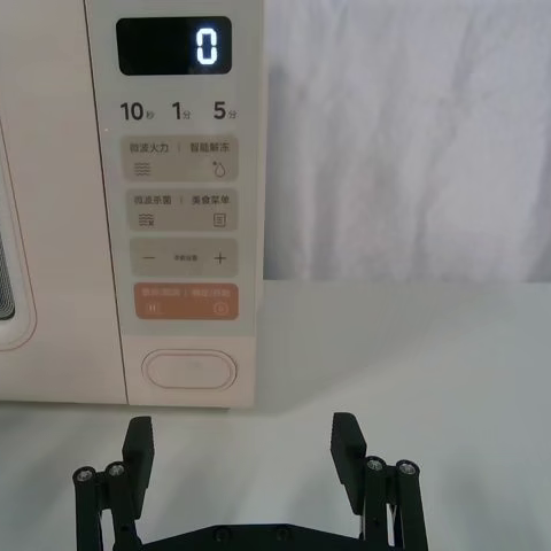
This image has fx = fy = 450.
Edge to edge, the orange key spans 2.2 cm.
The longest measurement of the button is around 5.8 cm.
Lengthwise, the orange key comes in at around 5.9 cm.
